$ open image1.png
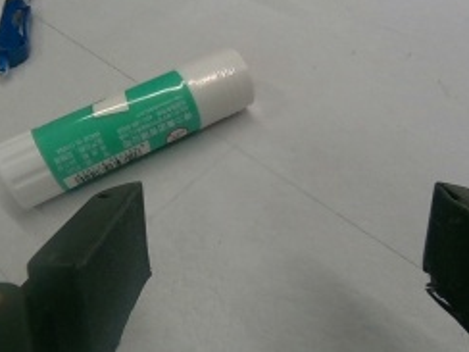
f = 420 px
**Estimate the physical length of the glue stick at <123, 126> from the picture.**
About 10 cm.

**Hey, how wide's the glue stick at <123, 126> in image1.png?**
About 2 cm.

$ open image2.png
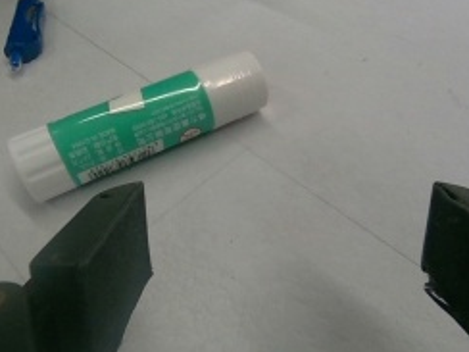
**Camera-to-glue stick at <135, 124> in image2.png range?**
About 15 cm.

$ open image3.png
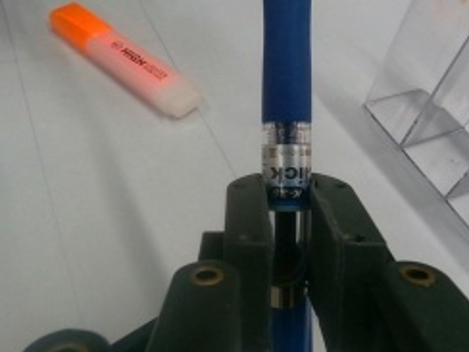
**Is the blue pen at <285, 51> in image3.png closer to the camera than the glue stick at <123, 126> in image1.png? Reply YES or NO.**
YES.

